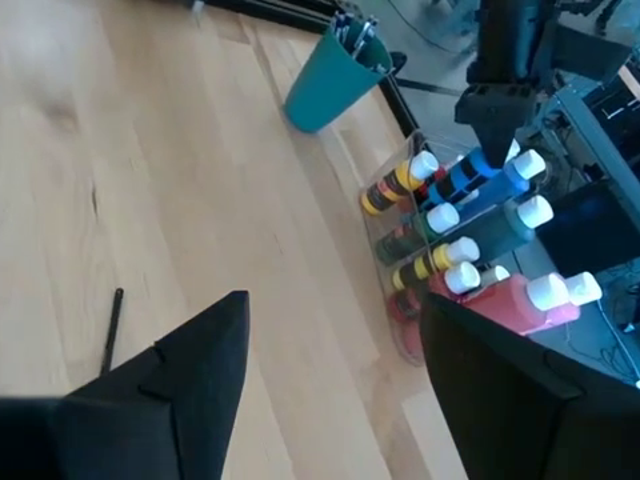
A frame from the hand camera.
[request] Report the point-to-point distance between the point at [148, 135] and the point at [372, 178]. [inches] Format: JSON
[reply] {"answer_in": 11.1}
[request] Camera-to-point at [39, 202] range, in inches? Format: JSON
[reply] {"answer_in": 12.5}
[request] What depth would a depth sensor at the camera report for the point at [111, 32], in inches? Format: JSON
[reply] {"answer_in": 17.1}
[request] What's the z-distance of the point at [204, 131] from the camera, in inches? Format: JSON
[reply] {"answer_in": 17.7}
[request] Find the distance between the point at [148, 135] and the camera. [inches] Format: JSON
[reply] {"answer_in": 16.0}
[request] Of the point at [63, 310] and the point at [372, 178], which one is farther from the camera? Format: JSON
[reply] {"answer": "point at [372, 178]"}
